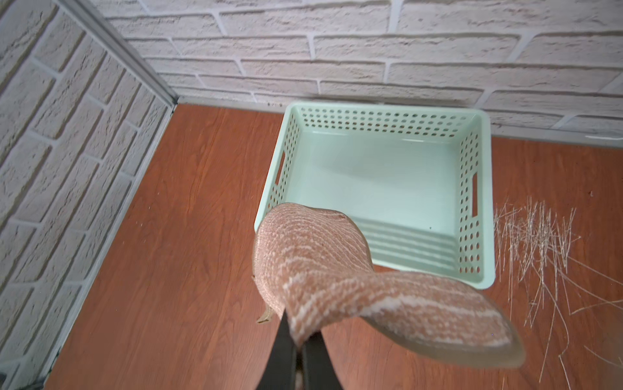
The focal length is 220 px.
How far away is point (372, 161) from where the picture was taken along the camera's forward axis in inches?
17.74

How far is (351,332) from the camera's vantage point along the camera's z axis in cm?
36.3

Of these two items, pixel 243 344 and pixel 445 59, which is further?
pixel 243 344

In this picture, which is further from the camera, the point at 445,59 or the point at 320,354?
the point at 445,59

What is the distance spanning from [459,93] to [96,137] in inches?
31.23

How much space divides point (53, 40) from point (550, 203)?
95.2 cm

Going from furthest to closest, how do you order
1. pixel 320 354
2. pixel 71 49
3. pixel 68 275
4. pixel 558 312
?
pixel 68 275 > pixel 71 49 > pixel 558 312 > pixel 320 354

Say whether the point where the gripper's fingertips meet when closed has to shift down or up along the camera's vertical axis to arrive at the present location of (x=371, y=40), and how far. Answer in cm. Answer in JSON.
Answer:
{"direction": "up", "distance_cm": 27.1}

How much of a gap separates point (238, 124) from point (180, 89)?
198 millimetres

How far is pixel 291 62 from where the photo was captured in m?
0.412

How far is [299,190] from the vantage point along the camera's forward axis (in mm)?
469

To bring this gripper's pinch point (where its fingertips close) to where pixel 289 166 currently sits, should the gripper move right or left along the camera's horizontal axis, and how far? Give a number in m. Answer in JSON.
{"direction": "left", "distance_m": 0.031}

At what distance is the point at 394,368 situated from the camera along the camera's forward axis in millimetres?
335

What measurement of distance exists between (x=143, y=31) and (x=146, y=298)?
51.6 centimetres

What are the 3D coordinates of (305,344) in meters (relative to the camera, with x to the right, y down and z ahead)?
(0.001, 0.046, 0.072)

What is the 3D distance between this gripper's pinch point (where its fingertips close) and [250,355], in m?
0.377

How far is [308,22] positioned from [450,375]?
1.755 ft

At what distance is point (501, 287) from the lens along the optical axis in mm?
338

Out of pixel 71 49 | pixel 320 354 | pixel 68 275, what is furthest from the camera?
pixel 68 275

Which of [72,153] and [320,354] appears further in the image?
[72,153]

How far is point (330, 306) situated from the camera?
0.269 ft

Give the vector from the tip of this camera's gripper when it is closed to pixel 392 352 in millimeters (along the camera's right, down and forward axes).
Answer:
(139, 182, 247)

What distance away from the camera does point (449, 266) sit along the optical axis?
1.180 ft

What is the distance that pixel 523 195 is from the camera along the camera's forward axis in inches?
14.61

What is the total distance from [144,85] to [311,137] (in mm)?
478

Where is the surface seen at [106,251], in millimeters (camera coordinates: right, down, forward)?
(-525, 147, 583)

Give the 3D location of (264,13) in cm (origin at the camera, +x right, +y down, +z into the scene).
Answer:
(-6.0, -26.1, 34.1)
